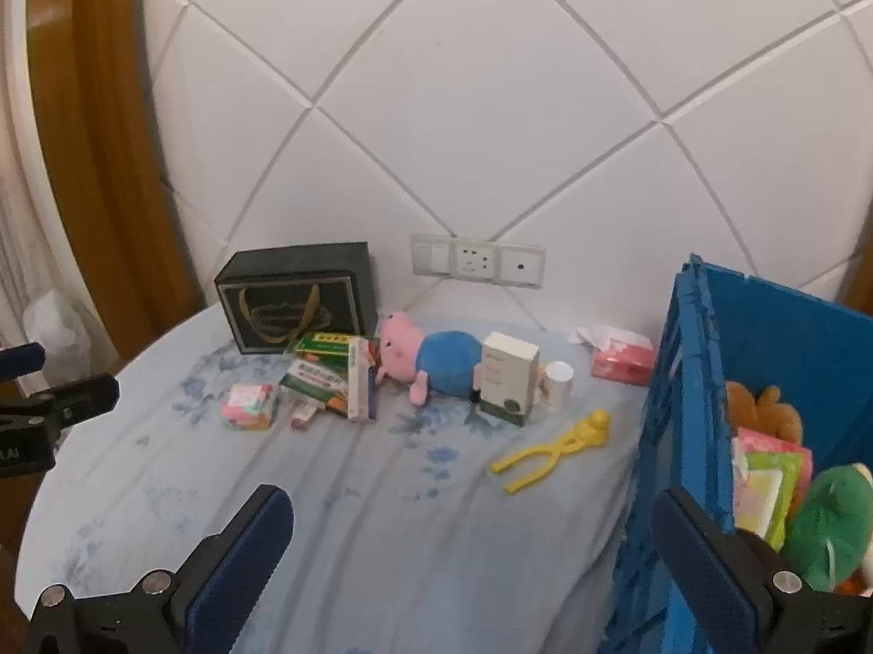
Does the right half of the photo contain less or more of the blue crate located at (838, 374) than the left half?
More
Suppose a toy car drives from the black box located at (267, 289) straight to the photo's left side. Does it have to cross the middle of the photo?
No
If this photo were rotated 180 degrees, would the black box located at (267, 289) end up left of centre?
No
